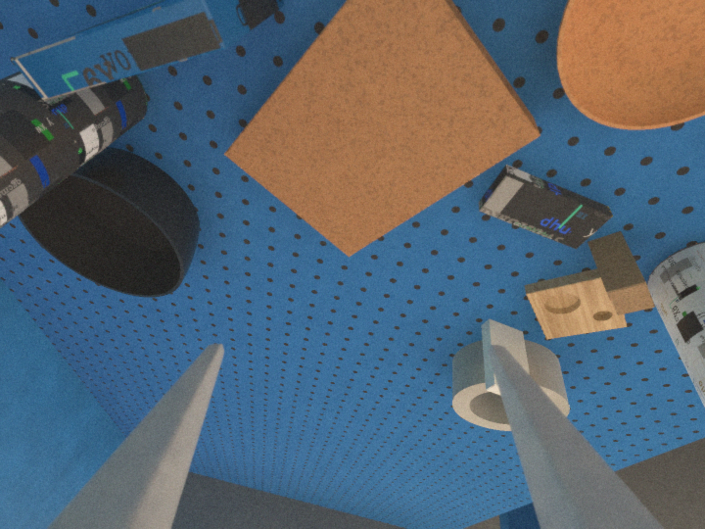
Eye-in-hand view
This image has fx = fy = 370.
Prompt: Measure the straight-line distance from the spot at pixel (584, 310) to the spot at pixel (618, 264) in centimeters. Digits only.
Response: 7.7

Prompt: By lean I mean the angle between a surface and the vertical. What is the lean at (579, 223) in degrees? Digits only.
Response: 90

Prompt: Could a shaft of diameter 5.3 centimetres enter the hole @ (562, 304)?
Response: nope

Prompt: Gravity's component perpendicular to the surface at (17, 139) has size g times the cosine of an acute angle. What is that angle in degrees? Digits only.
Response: 90

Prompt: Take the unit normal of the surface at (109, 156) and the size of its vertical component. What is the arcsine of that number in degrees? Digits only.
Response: 15

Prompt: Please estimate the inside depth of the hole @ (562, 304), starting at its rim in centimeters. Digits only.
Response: 0.6

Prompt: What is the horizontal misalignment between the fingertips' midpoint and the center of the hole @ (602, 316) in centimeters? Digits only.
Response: 24.4

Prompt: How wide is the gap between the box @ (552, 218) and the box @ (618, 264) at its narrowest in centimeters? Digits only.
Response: 1.0

